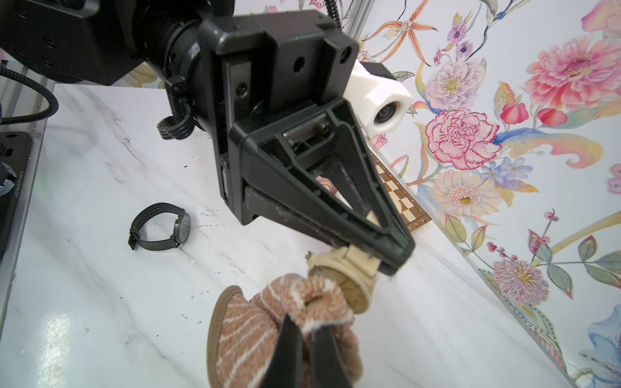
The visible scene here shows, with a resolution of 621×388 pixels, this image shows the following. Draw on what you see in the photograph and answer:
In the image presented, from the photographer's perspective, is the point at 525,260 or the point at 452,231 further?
the point at 452,231

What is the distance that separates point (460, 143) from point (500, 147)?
0.076m

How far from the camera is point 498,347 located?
0.380m

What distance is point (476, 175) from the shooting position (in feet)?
1.645

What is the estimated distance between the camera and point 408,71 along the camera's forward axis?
60.3cm

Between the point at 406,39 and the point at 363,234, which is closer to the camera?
the point at 363,234

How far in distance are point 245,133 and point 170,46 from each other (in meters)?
0.063

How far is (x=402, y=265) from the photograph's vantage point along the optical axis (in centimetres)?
9.2

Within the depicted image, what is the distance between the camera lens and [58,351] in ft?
0.716

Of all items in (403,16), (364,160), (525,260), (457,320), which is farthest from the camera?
(403,16)

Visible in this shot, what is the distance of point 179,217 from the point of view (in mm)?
302

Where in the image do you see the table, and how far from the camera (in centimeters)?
(101, 168), 35.1 centimeters

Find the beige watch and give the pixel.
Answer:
[336,267]

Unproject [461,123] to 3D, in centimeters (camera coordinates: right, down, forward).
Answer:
(37.7, -13.8, 51.5)

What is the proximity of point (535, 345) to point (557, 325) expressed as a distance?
6.6 centimetres

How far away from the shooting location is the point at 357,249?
0.302 feet

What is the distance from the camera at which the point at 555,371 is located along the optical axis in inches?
15.20

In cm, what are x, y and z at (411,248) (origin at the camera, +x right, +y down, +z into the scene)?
(4.9, 2.6, 9.7)

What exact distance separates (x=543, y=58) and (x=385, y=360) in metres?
0.556
